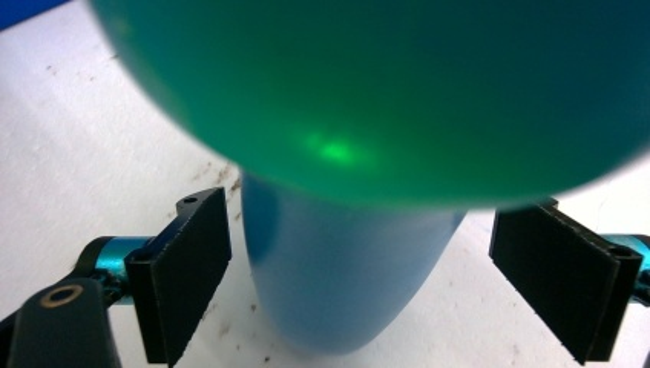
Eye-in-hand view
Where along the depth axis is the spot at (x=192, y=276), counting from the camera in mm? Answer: 79 mm
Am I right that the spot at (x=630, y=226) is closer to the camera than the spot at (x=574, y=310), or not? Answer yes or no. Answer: no
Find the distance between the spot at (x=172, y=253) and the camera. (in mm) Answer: 71 mm
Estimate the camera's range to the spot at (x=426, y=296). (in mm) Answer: 153 mm
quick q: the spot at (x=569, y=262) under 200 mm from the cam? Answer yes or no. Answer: yes
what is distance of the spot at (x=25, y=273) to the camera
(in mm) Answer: 149 mm
